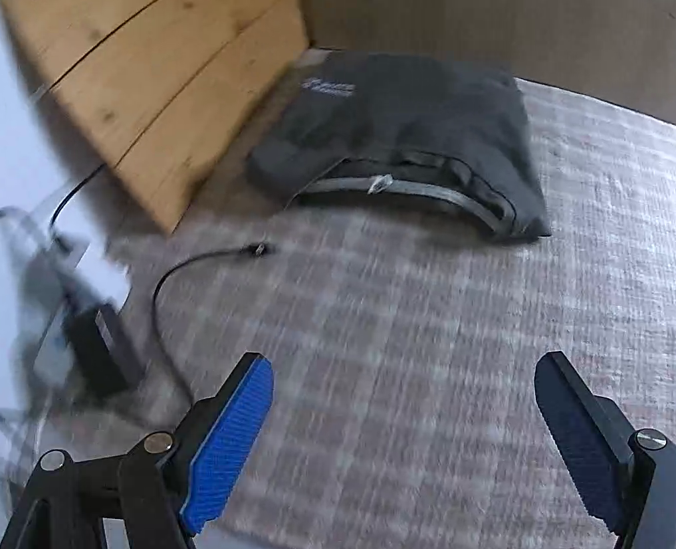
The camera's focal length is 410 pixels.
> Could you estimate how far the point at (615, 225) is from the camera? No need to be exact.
328 mm.
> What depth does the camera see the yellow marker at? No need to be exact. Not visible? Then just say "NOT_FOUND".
NOT_FOUND
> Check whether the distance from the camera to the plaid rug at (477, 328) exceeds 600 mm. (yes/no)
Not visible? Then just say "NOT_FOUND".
No.
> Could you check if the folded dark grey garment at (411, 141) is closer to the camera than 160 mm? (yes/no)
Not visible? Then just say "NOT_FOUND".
No.
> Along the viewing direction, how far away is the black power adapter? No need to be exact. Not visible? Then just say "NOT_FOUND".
263 mm.
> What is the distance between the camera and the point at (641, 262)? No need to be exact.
305 mm.
